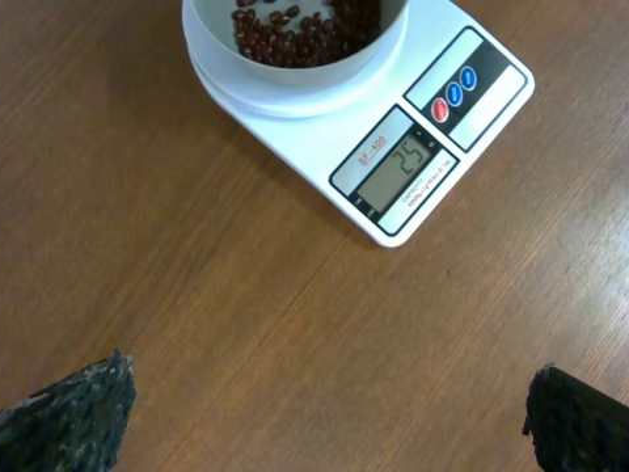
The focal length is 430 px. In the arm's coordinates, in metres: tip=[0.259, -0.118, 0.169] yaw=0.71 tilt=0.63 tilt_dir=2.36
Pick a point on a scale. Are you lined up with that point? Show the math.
Scale: pixel (381, 137)
Where the gripper would land, going straight down: (350, 336)
Offset right in the picture: about 0.020 m
Offset up in the picture: about 0.126 m
Picture right, in the arm's axes = (cos(yaw), sin(yaw)) = (cos(0.71), sin(0.71)) = (0.758, 0.652)
Picture up, in the arm's axes = (-sin(yaw), cos(yaw)) = (-0.652, 0.758)
Move = offset right * picture right + offset up * picture up = 0.020 * (0.758, 0.652) + 0.126 * (-0.652, 0.758) = (-0.067, 0.109) m
New position = tip + move = (0.259, -0.118) + (-0.067, 0.109) = (0.192, -0.009) m
Length of the move = sqrt((-0.067)^2 + 0.109^2) = 0.128 m
Lined up (within 0.02 m)? 0.128 >= 0.02, so no
